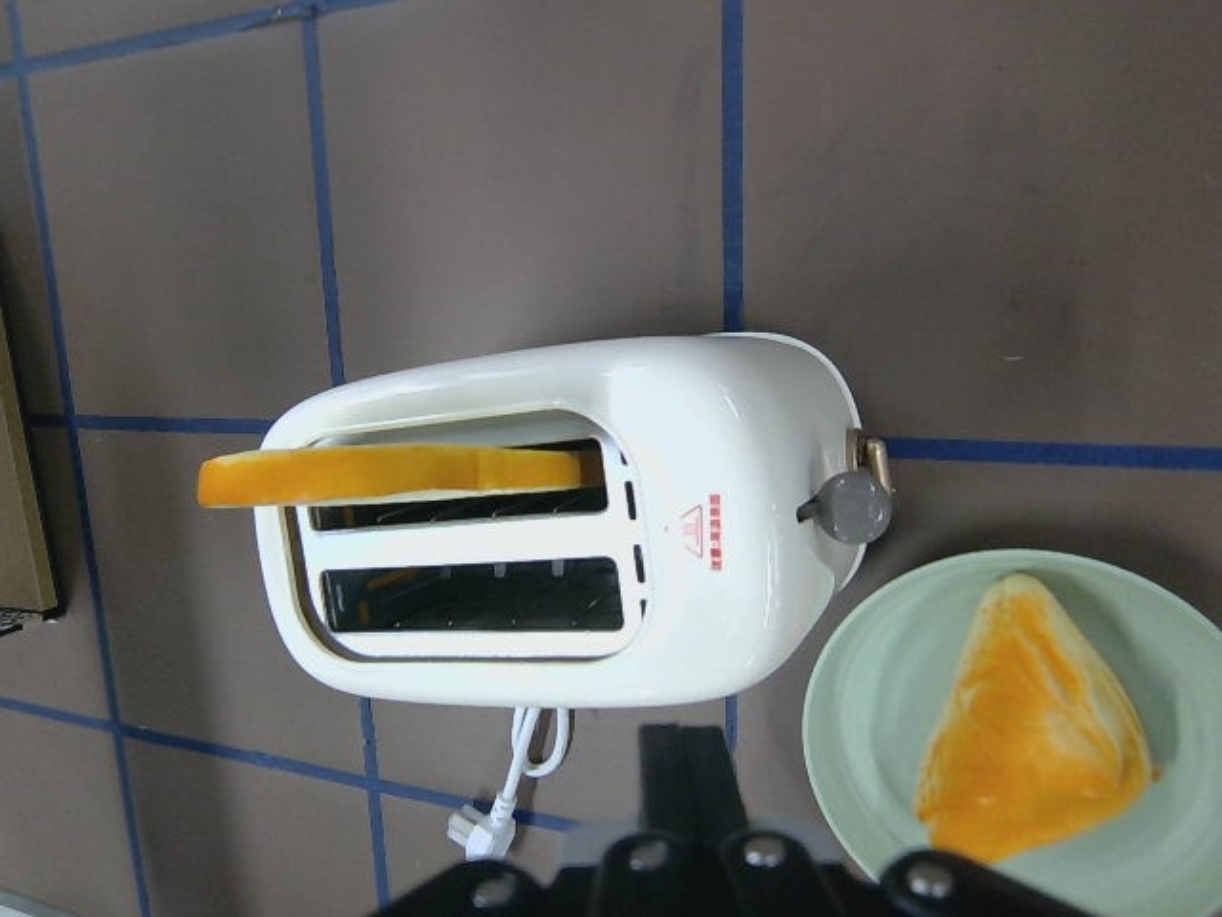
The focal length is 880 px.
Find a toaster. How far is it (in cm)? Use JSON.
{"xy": [669, 581], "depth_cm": 28.9}
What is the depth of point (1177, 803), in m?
0.389
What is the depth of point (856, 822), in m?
0.442
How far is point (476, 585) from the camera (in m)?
0.359
